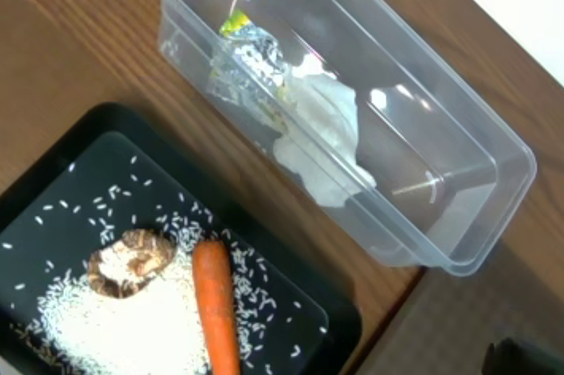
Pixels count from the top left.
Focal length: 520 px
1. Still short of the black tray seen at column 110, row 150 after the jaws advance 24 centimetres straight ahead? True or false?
True
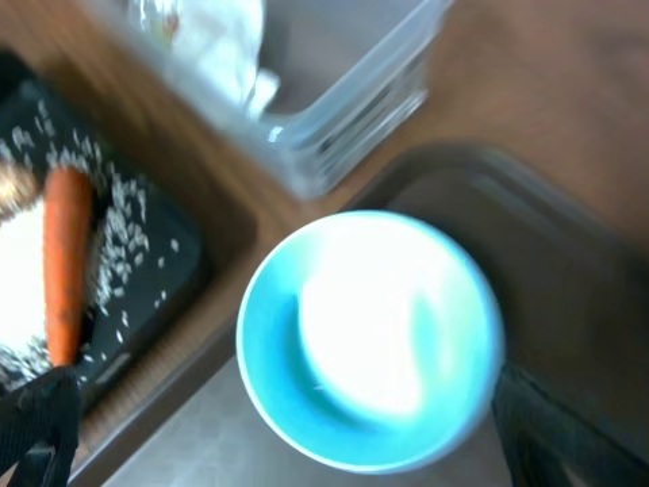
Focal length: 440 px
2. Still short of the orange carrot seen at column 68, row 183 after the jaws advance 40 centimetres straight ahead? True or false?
False
